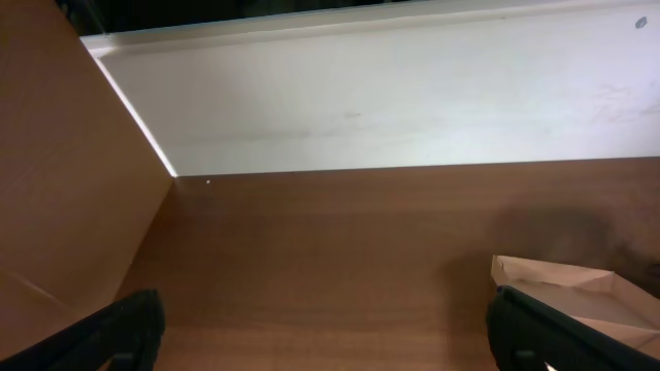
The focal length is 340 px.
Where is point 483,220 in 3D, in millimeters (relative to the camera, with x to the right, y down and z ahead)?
(336, 76, 742)

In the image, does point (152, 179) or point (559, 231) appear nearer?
point (559, 231)

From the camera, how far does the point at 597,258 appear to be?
25.55 inches

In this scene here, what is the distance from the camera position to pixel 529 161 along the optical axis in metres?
0.848

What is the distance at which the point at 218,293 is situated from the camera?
0.689 m

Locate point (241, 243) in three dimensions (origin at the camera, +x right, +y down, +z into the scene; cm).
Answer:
(-20.8, 13.3, 77.0)

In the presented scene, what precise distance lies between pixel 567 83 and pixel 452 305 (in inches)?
20.34

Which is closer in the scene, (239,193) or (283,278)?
(283,278)

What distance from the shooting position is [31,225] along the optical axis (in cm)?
54.4

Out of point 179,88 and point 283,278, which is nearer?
point 283,278

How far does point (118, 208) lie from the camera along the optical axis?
0.739 m

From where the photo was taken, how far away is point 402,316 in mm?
613

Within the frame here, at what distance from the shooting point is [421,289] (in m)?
0.648

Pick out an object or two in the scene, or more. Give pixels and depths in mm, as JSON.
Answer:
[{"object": "container", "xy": [578, 289], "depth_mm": 586}, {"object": "pale wall", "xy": [392, 94], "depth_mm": 735}]

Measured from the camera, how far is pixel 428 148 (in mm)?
842

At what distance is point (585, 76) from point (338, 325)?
70.1cm

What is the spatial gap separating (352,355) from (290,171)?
1.642ft

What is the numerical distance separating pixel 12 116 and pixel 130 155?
268 mm
